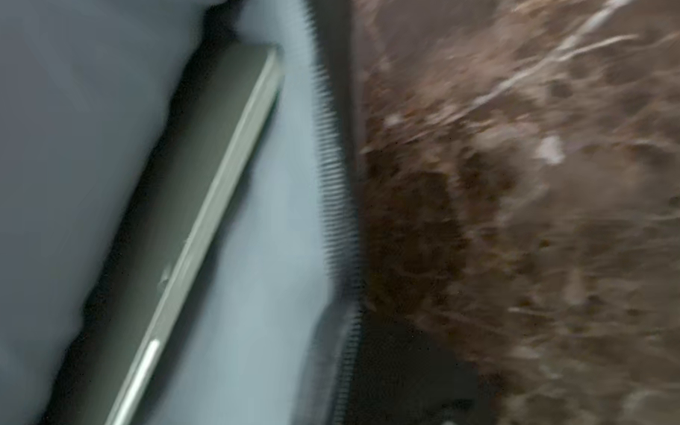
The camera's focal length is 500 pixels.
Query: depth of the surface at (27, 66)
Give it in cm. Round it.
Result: Roughly 13 cm.
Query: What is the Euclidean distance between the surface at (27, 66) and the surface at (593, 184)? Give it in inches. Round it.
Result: Roughly 7 in.
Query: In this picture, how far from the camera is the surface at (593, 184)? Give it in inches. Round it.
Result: Maybe 8 in.
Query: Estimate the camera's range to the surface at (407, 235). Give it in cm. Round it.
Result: Approximately 23 cm.
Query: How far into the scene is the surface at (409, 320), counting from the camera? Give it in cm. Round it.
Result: Roughly 22 cm.
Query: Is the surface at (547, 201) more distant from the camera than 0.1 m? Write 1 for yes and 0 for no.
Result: 1
